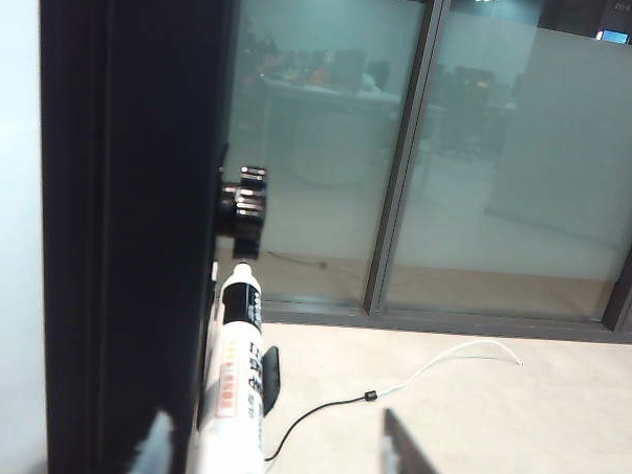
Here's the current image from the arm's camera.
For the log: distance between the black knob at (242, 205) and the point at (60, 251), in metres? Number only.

0.04

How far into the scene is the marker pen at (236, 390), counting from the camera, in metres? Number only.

0.12

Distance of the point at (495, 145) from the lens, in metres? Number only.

1.62

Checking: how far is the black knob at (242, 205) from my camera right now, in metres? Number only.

0.10

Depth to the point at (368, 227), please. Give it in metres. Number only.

1.70

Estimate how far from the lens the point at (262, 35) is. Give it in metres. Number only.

1.41

